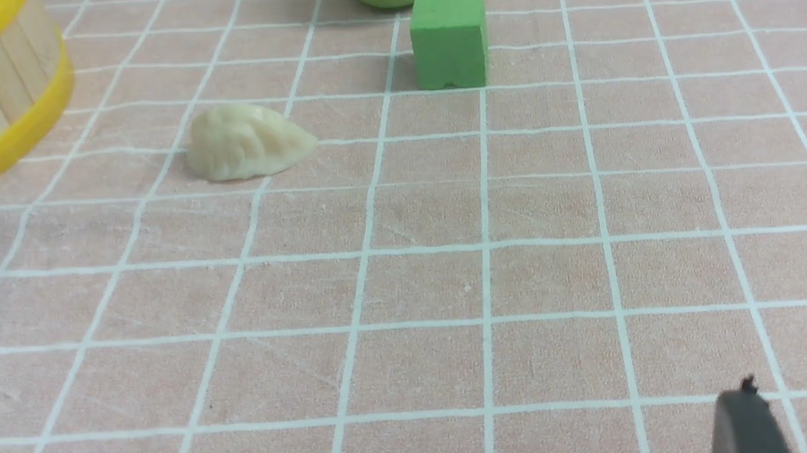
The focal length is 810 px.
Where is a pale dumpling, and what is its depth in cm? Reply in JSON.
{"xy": [246, 143], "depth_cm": 35.9}
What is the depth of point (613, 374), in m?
0.277
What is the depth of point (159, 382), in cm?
28.3
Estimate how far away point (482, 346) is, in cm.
28.8
